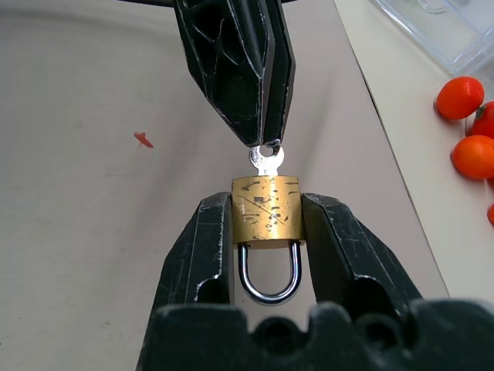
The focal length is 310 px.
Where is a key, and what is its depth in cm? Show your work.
Location: (266, 160)
Endpoints: (250, 161), (282, 161)
Apparent size = 282 − 250 = 32 px
Physical size ≈ 1.1 cm
Depth = focal length × physical size ÷ apparent size = 310 × 1.1 ÷ 32 = 10.7 cm
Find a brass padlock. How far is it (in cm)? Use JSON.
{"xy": [266, 211], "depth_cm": 9.4}
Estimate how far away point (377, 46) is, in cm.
33.3
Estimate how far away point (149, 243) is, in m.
0.18
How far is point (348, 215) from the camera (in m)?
0.08
